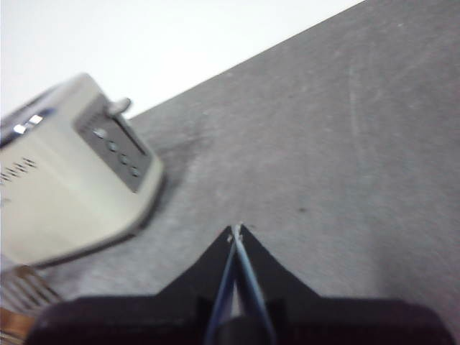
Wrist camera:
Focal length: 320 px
Give the lateral move that would center the gripper on the toaster seen at (82,176). 169 mm left
Could you estimate how far the toaster seen at (82,176) is from the camera? 359 mm
